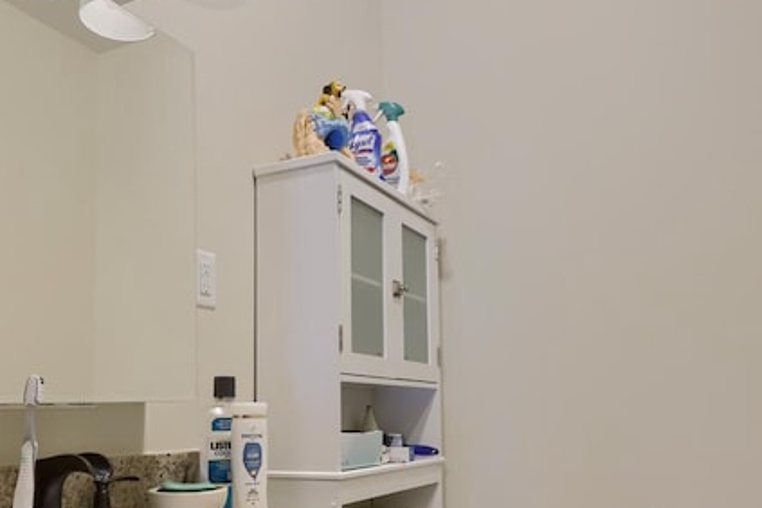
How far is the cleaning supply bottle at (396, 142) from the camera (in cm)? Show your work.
Edges: (393, 101), (399, 192)
Actual size: about 24.3 cm
Apparent size = sqrt((399 - 393)^2 + (192 - 101)^2) = 91 px
Focal length: about 720 px
Depth = focal length * actual size / apparent size = 720 * 24.3 / 91 = 192.3 cm
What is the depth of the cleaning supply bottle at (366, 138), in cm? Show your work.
Edges: (362, 91), (368, 173)
Actual size: about 20.7 cm
Apparent size = sqrt((368 - 362)^2 + (173 - 91)^2) = 82 px
Depth = focal length * actual size / apparent size = 720 * 20.7 / 82 = 181.8 cm
